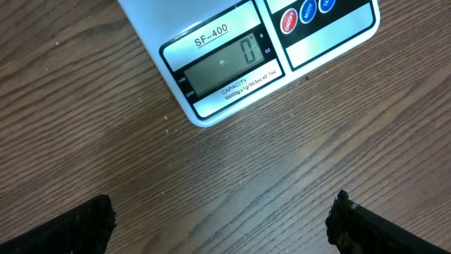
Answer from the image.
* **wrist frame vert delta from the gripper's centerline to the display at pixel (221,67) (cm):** 4.1 up
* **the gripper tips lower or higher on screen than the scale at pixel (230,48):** lower
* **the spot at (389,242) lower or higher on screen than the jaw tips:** lower
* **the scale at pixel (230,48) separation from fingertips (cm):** 10.0
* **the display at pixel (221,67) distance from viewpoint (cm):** 15.1
